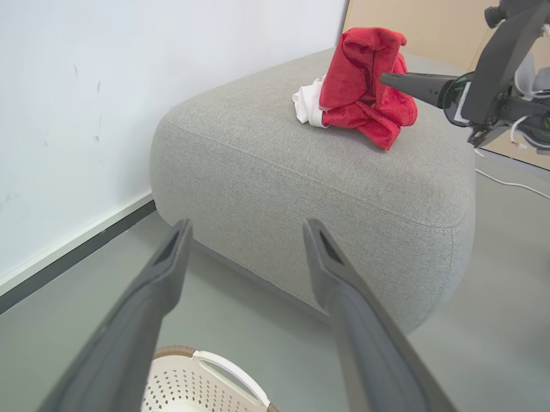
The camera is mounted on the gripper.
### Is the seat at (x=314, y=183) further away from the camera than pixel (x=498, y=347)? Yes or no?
No.

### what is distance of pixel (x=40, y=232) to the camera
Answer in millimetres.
477

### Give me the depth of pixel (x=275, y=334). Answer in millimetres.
533

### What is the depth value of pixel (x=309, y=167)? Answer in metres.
0.40

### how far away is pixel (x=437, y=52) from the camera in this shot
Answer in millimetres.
1105

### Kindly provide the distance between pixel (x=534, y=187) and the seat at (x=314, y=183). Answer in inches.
47

